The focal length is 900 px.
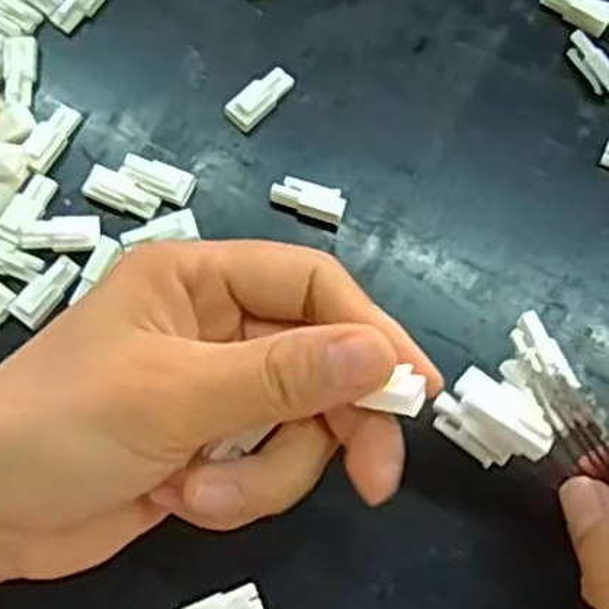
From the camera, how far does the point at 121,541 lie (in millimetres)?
243

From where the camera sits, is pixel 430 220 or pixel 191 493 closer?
pixel 191 493

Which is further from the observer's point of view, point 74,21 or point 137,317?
point 74,21

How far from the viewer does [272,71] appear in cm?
30.8

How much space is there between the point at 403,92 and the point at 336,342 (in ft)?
0.439

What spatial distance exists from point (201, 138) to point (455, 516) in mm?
149

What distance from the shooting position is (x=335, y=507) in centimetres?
27.9

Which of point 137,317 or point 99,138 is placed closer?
point 137,317

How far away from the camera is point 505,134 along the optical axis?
1.022 feet

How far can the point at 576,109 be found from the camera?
1.026 feet

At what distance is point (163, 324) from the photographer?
0.222 metres

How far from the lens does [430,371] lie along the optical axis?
0.224 m

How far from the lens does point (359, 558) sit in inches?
10.91

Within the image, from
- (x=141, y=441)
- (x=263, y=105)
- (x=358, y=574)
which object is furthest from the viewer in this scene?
(x=263, y=105)

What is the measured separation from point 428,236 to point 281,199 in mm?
51

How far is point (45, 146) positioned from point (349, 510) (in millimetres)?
155

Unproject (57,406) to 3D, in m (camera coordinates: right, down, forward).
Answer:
(-0.056, 0.023, 0.205)

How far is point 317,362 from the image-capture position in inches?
8.35

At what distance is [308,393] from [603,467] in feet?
0.270

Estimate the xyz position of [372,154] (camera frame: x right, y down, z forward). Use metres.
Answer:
(0.024, -0.052, 0.307)

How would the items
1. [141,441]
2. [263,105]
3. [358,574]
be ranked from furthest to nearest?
[263,105]
[358,574]
[141,441]

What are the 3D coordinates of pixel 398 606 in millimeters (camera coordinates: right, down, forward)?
(28, 89, 276)

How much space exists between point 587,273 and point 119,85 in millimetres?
173
